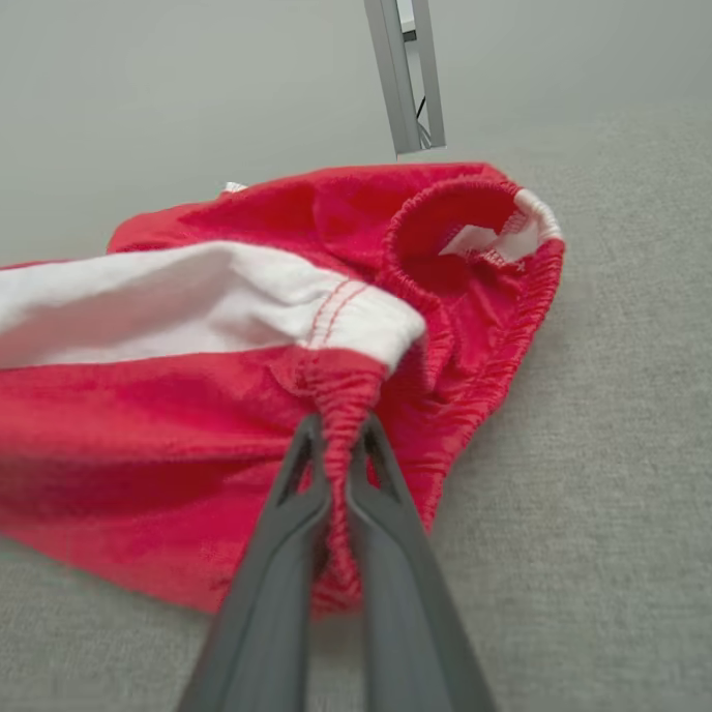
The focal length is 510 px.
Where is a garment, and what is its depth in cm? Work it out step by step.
Pixel: (80, 394)
Endpoints: (105, 255), (166, 599)
Span in pixels = √((166 − 105)² + (599 − 255)²) = 349 px
True span ≈ 9.0 cm
Depth = focal length × true span ÷ span in pixels = 510 × 9.0 ÷ 349 = 13.2 cm
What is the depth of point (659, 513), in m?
0.135
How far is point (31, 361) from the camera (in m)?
0.131
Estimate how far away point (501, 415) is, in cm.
16.9
